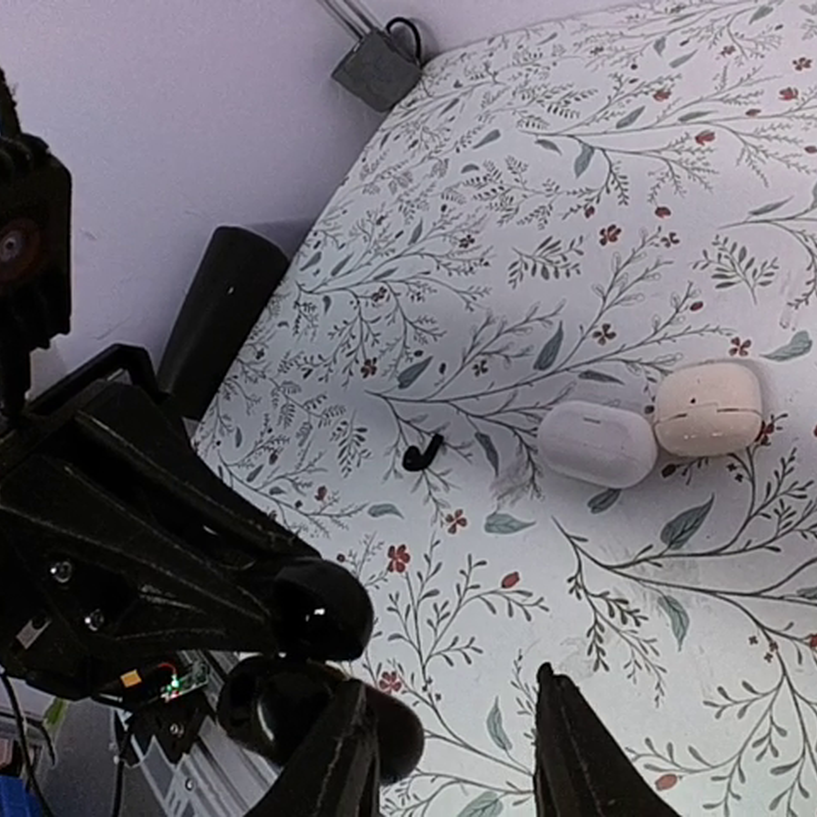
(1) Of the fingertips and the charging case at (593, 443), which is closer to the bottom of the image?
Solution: The fingertips are closer to the bottom edge than the charging case at (593, 443).
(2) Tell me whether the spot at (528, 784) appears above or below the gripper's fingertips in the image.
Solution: The spot at (528, 784) appears below the gripper's fingertips in the image.
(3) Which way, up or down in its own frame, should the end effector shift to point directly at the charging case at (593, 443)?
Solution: It's down in the gripper's frame.
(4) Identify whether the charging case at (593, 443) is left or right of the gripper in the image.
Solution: From what I can see, right.
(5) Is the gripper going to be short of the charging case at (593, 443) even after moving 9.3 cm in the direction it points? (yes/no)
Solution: yes
